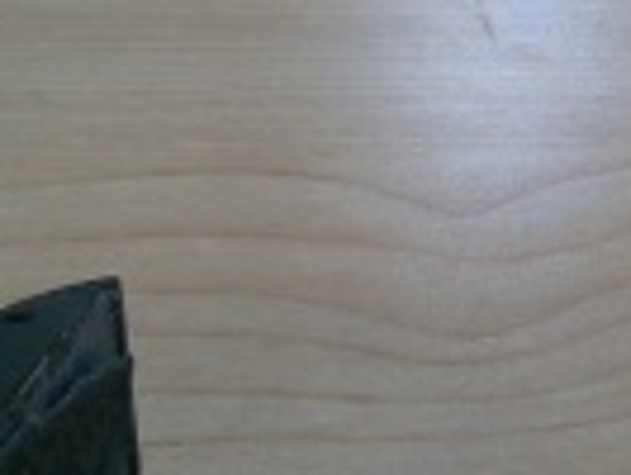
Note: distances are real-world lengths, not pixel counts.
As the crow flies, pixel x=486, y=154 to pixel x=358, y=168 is 2 centimetres.
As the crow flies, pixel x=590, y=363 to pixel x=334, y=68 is 7 centimetres.
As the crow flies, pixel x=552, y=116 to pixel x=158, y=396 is 9 centimetres.
